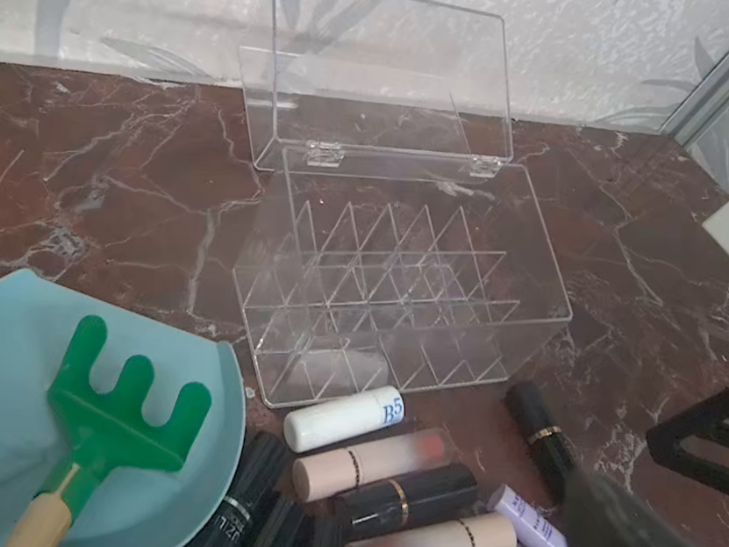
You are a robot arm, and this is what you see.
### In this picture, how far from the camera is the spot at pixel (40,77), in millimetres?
It's about 392 millimetres away.

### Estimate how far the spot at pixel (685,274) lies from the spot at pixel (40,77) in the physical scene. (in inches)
Around 23.5 inches.

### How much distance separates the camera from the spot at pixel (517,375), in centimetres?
Maybe 43.6 centimetres.

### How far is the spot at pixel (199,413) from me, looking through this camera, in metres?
Roughly 0.277 metres from the viewpoint.

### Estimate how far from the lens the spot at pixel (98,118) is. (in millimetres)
394 millimetres.

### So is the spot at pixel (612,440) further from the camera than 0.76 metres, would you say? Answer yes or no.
No.

